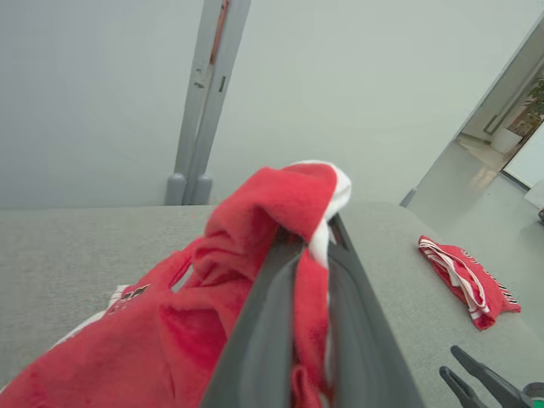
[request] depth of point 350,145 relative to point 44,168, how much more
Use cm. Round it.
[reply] My estimate is 30 cm.
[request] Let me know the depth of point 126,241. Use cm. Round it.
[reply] Approximately 36 cm.
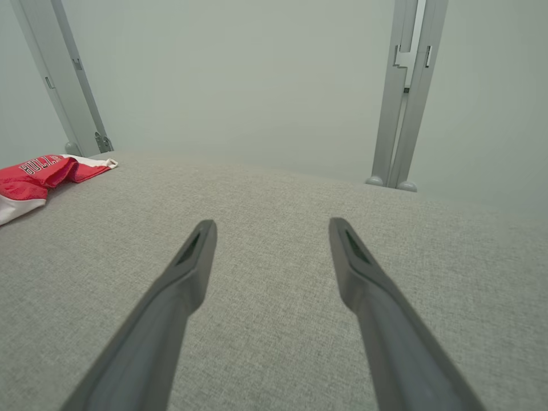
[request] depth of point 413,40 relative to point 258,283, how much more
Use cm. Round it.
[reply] My estimate is 28 cm.
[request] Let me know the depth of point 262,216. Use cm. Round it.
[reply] Approximately 29 cm.
